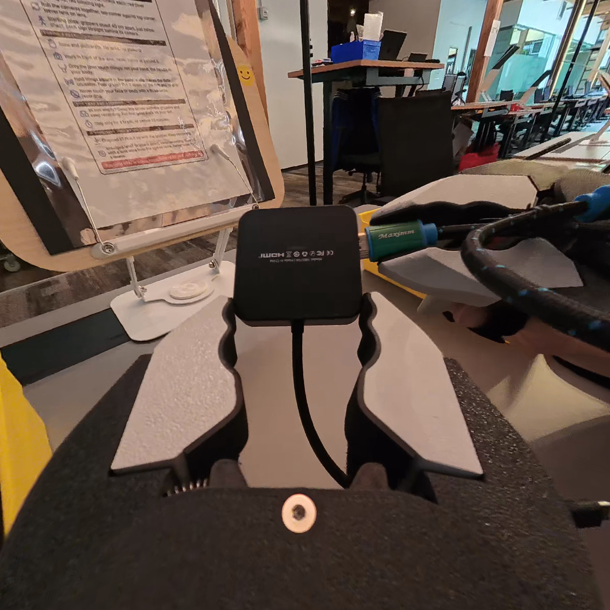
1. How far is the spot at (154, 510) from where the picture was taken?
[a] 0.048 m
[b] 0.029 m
[a]
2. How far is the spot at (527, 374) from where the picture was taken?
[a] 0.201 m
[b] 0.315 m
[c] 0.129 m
[b]
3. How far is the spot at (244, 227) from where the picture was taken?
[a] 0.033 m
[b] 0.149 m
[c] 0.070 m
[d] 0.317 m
[b]
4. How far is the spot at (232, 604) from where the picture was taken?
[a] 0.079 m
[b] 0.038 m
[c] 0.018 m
[b]
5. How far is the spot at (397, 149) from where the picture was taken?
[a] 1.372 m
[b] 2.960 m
[a]
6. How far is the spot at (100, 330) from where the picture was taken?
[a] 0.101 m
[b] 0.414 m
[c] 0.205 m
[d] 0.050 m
[b]
